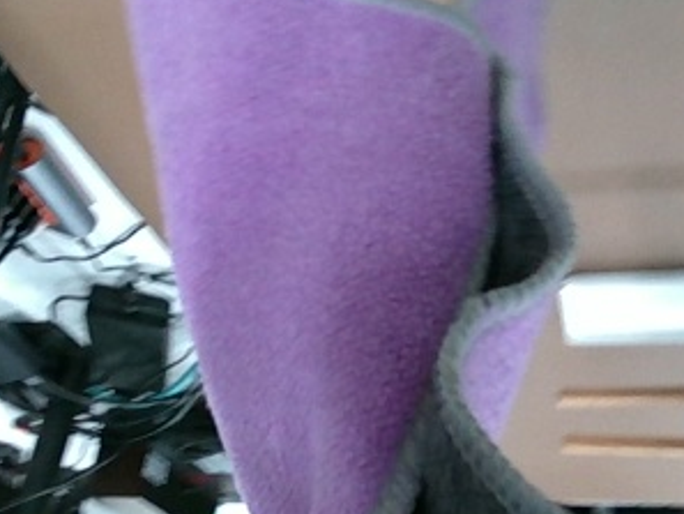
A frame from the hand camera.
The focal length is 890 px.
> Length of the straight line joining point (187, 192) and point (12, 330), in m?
0.833 m
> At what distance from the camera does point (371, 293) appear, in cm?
14.9 cm
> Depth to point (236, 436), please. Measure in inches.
6.5 in
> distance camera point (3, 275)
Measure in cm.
86.5 cm
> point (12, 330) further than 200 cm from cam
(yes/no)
No
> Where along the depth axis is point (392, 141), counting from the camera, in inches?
6.2 in
